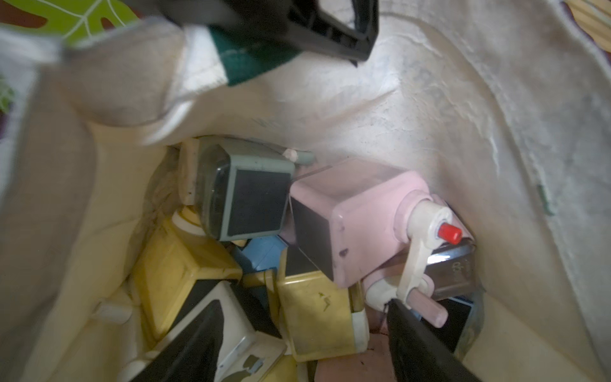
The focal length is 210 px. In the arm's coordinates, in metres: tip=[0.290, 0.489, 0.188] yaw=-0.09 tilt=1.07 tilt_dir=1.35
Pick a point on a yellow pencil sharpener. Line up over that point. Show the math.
Yellow pencil sharpener: at (314, 311)
Spot straight below the gripper: (277, 326)
Gap right in the picture ≈ 0.023 m
Gap up in the picture ≈ 0.008 m
Picture right, in the arm's axes = (cos(yaw), sin(yaw)) = (cos(-0.09), sin(-0.09)) = (0.996, -0.090)
Picture up, in the arm's axes = (-sin(yaw), cos(yaw)) = (0.090, 0.996)
Move = gap right · picture right + gap up · picture up = 0.023 · (0.996, -0.090) + 0.008 · (0.090, 0.996) = (0.024, 0.006) m
Target = tip + move = (0.290, 0.489) + (0.024, 0.006) = (0.314, 0.495) m
Distance to move = √(0.024² + 0.006²) = 0.025 m
Lined up before moving (within 0.02 m)? 0.025 ≥ 0.02, so no
